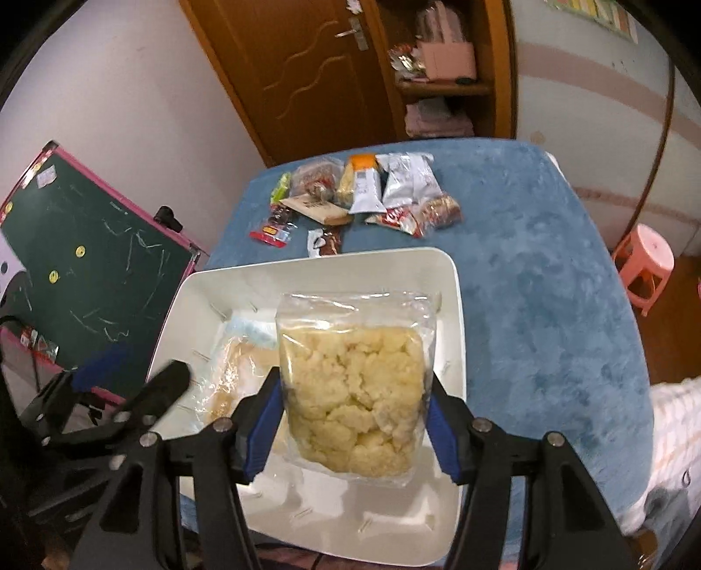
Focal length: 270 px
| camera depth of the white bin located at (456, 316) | 7.4 inches |
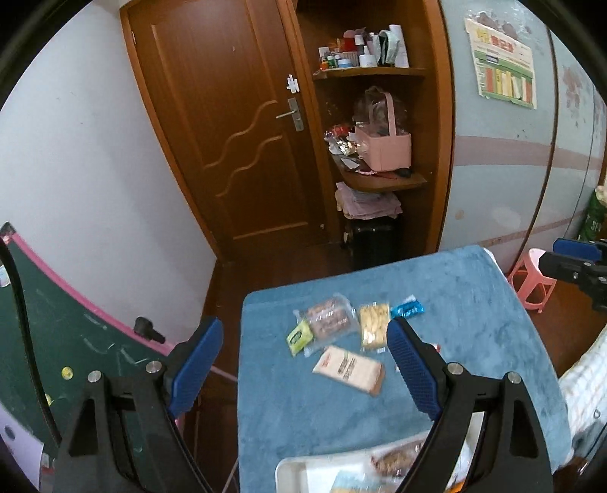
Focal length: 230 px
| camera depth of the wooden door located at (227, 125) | 42.2 inches |
